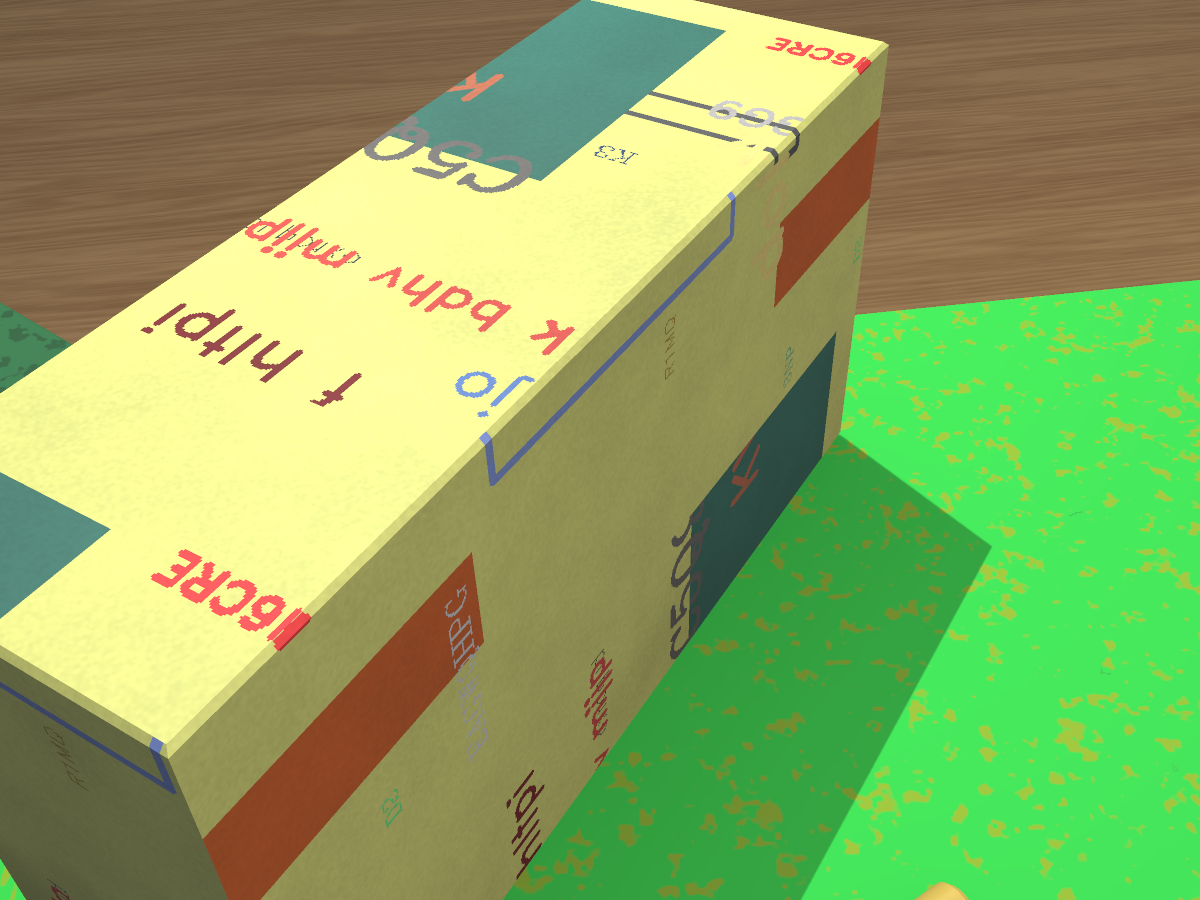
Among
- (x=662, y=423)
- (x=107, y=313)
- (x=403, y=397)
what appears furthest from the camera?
(x=107, y=313)

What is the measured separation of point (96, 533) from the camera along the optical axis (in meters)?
0.145

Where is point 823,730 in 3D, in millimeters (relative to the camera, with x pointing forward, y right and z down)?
(235, 41, 51)

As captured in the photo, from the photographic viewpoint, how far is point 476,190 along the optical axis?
0.198 metres

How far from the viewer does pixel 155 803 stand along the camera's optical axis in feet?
0.439

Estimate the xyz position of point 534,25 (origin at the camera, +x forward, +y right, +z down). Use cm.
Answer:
(269.3, -13.6, -88.2)

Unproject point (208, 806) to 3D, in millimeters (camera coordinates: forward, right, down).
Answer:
(131, -40, 36)

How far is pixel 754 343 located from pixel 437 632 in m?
0.090

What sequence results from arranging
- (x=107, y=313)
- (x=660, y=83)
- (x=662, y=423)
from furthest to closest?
(x=107, y=313) → (x=660, y=83) → (x=662, y=423)

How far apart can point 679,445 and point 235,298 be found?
2.90 inches

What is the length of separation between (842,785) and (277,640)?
0.126 meters

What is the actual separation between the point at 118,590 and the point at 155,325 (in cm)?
4.9

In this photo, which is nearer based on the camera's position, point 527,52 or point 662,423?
point 662,423

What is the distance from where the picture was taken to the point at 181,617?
13.5cm

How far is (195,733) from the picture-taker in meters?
0.125

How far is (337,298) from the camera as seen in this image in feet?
0.583

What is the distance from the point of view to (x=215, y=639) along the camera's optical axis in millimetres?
133

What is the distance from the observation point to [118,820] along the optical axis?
0.477ft

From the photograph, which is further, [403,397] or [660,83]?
[660,83]

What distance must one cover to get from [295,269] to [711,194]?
62mm

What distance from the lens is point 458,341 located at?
17.0 centimetres

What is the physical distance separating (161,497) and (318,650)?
2.8cm

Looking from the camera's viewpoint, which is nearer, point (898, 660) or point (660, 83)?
point (660, 83)
